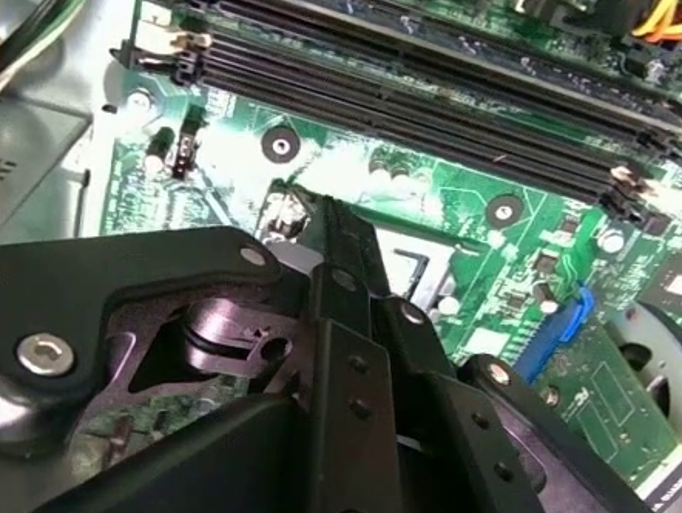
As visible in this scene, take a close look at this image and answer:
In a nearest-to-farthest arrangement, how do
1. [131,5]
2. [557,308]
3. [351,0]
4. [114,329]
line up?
[114,329] → [351,0] → [131,5] → [557,308]

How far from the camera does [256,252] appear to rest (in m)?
0.121

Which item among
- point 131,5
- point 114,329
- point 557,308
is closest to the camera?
point 114,329

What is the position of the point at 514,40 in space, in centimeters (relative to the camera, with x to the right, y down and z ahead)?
(4.7, -5.9, 17.4)

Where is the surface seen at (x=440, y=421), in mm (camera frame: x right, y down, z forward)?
(16, 26, 97)

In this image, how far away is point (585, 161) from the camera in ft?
0.629

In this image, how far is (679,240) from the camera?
0.698 ft

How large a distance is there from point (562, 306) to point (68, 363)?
183 mm

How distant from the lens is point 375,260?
0.494 feet

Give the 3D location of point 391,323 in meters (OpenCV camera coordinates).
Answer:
(0.010, 0.014, 0.124)

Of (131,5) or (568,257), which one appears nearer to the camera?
(131,5)

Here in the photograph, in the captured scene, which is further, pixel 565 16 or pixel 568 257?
pixel 568 257

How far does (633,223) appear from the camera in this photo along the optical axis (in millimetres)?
189

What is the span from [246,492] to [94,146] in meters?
0.155

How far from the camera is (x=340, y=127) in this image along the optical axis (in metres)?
0.184

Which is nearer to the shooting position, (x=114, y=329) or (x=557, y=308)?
(x=114, y=329)

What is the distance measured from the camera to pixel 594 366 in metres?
0.198

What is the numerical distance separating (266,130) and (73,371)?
127 mm

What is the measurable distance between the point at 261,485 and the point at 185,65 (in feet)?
0.397

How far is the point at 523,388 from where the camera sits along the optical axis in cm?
12.5

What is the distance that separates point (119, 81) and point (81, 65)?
0.012 meters

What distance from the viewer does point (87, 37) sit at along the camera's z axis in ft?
0.581

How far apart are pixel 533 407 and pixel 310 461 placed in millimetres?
62
